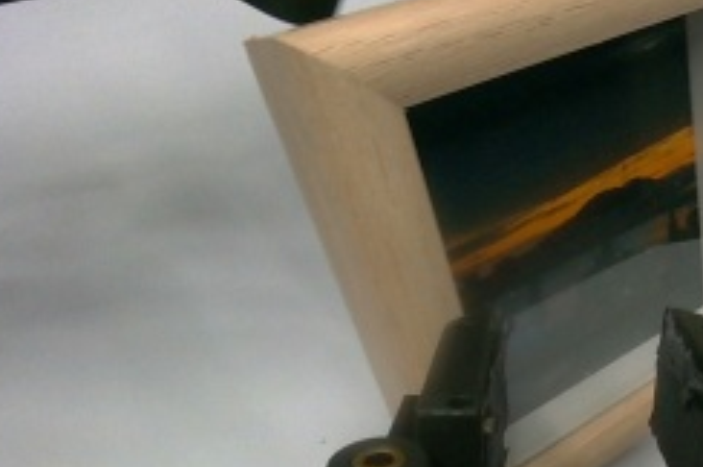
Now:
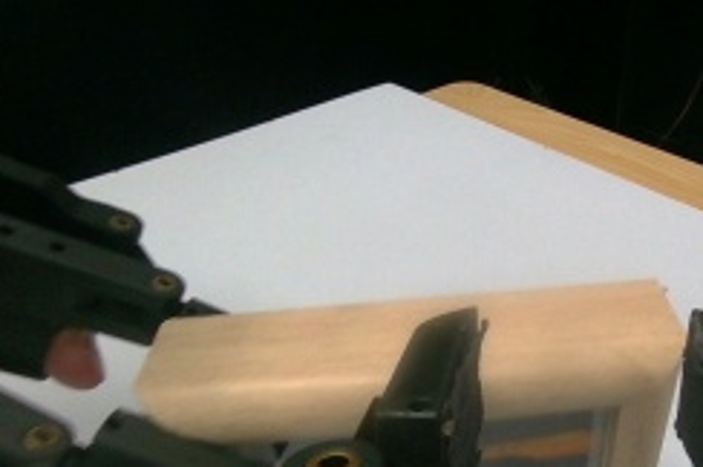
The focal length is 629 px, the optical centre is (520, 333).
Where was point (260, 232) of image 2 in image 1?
hidden
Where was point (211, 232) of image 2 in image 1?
hidden
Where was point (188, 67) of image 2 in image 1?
out of view
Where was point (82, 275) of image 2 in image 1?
out of view
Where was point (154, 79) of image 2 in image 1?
out of view
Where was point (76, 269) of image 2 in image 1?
out of view
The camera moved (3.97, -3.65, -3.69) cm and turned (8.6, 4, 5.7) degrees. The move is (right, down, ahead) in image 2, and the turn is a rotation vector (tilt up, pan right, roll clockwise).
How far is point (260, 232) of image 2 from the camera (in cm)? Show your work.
Match in image 1: hidden, so can't triangulate
Estimated depth: about 39.9 cm
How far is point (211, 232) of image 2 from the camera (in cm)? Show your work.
Match in image 1: hidden, so can't triangulate
Estimated depth: about 39.8 cm
